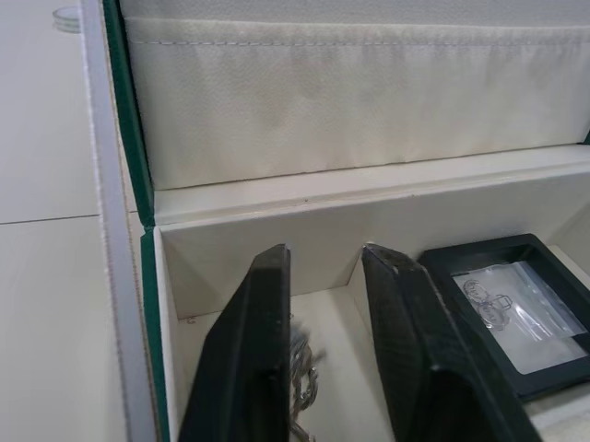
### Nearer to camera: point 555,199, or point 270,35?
point 270,35

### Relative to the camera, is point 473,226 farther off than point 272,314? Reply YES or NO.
YES

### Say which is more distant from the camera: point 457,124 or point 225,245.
point 457,124

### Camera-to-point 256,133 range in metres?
0.138 m

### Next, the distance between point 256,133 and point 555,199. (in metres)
0.145 m

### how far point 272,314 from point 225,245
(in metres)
0.066 m

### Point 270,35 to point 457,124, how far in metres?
0.094 m

